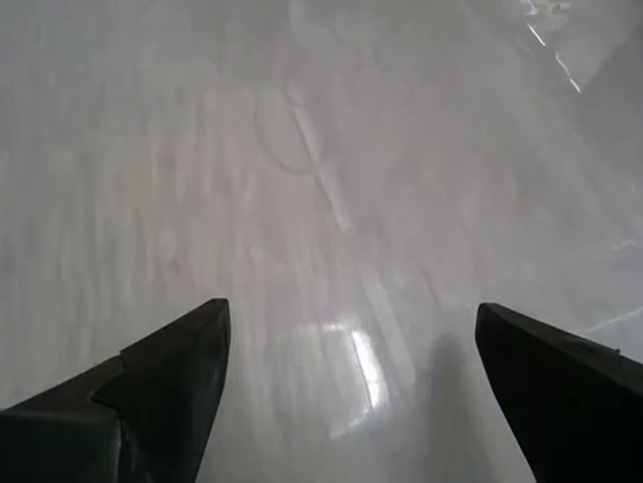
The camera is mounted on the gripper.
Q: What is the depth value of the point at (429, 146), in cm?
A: About 15.7 cm.
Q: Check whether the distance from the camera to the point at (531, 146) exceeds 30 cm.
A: no
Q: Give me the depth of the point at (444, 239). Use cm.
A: About 13.8 cm.
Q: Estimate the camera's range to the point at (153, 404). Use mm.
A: Approximately 65 mm.
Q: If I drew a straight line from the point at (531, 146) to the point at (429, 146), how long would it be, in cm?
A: Around 4.0 cm.
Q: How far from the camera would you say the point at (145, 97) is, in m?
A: The camera is 0.154 m from the point at (145, 97).
